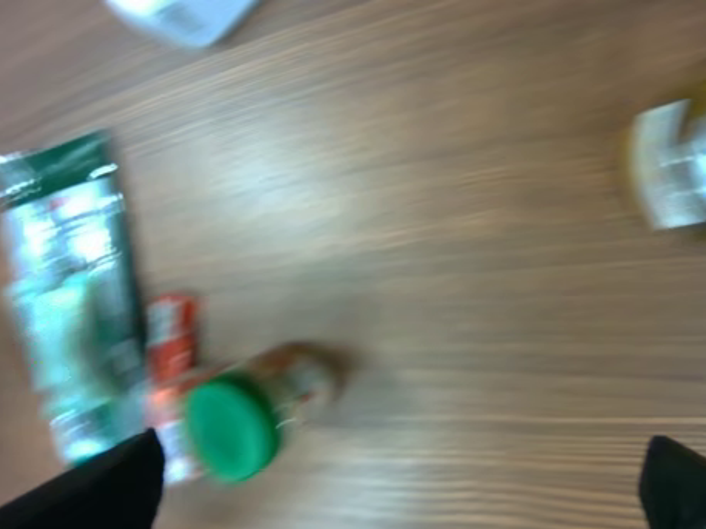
Suppose you tipped the photo onto its side so its top edge faced right. Which of the jar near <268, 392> or the green packet near <73, 295> would sit nearer the left edge? The jar.
Scanning the photo from left to right, which object comes up first: the green packet near <73, 295> or the jar? The green packet.
